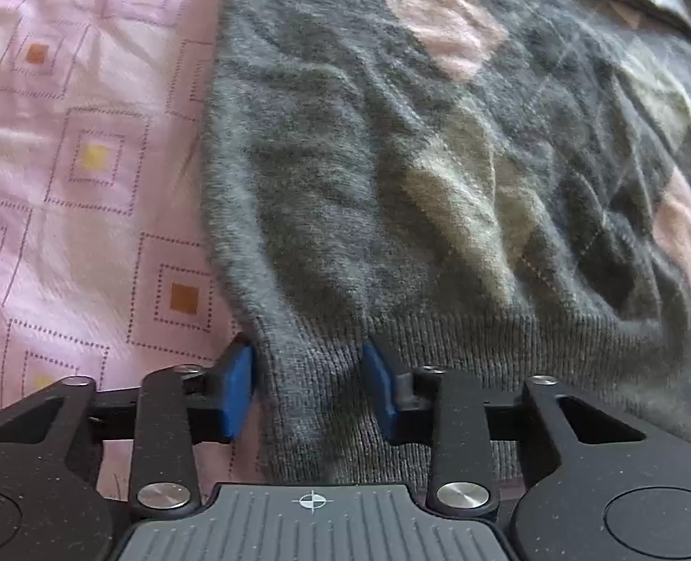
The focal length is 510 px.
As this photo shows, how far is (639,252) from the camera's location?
198mm

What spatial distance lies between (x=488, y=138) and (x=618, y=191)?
0.07 metres

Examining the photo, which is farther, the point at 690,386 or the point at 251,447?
the point at 690,386

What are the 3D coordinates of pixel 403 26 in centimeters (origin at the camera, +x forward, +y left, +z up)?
(19.9, -2.6, 10.9)

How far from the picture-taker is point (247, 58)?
17.4 cm

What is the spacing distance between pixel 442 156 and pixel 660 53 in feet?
0.68

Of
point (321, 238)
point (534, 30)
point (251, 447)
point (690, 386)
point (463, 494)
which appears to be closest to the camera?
point (463, 494)

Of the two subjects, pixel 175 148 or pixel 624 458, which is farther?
pixel 175 148

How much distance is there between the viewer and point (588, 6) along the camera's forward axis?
0.25 m

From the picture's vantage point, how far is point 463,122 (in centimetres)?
18.8

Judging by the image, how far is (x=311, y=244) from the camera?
0.513 ft

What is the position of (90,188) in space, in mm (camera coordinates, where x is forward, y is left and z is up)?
(148, 83, 29)

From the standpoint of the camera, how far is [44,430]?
81mm

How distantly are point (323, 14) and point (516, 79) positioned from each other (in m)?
0.09

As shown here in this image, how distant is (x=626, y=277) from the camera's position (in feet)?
0.63

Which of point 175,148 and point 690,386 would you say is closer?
point 175,148

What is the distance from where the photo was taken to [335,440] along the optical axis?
0.14 m

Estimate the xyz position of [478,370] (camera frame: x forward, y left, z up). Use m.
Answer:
(0.163, -0.044, -0.030)

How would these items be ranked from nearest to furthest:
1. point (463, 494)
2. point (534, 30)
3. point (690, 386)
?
point (463, 494) < point (690, 386) < point (534, 30)

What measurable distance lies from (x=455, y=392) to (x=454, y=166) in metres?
0.11

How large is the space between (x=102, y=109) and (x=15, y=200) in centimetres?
4.5

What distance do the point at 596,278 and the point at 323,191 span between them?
115 mm

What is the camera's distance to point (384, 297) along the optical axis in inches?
6.26
